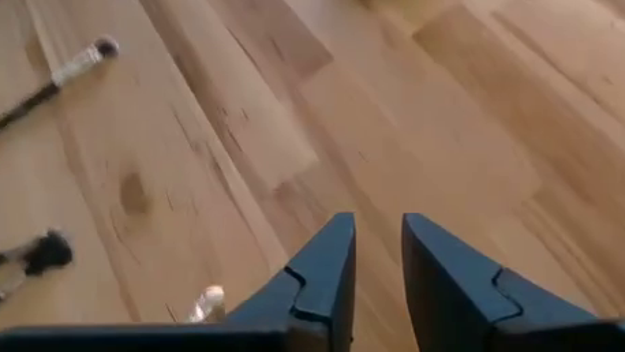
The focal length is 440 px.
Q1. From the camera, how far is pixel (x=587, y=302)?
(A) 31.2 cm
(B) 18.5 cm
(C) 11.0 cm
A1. B

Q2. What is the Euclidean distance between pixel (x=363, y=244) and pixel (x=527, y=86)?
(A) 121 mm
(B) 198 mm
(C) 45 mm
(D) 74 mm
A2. A

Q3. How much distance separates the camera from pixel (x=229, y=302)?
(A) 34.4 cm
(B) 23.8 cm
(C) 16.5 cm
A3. B

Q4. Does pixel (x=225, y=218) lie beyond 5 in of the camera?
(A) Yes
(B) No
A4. A

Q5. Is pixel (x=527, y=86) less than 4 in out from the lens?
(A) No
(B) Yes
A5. A

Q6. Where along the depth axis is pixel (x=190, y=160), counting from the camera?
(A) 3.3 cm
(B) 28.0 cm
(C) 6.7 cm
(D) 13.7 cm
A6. B

